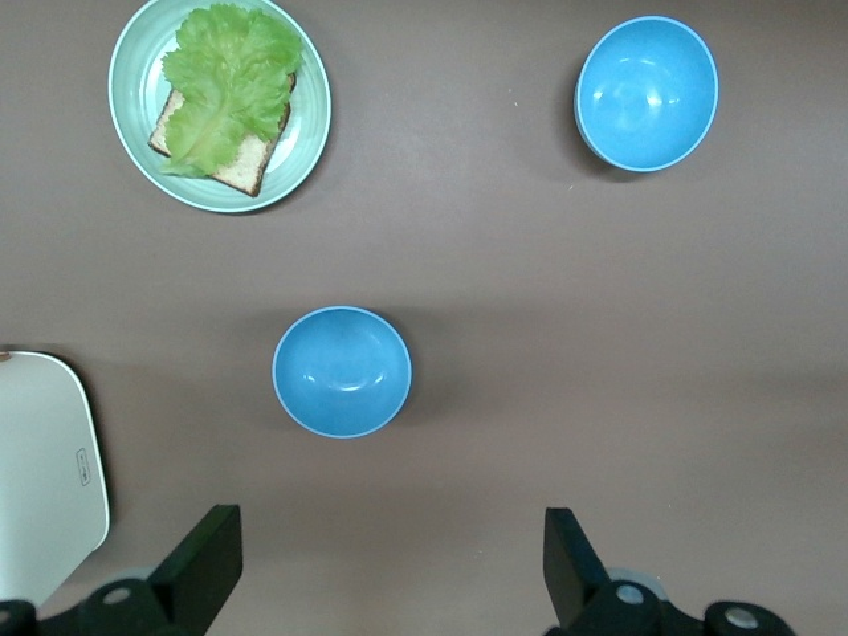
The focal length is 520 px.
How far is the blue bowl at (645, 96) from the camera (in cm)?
49.0
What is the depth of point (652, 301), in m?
0.562
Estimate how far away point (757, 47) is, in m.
0.514
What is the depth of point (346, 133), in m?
0.506
